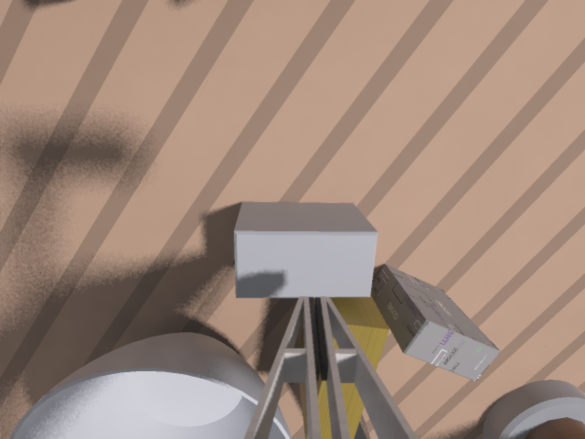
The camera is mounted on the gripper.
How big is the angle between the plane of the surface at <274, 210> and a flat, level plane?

approx. 90°

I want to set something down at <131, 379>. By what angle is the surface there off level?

approx. 3°

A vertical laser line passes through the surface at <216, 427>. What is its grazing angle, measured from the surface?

approx. 36°

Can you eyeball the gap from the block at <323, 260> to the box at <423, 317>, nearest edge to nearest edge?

approx. 0.026 m

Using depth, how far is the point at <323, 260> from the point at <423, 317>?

approx. 0.059 m

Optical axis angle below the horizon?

approx. 71°

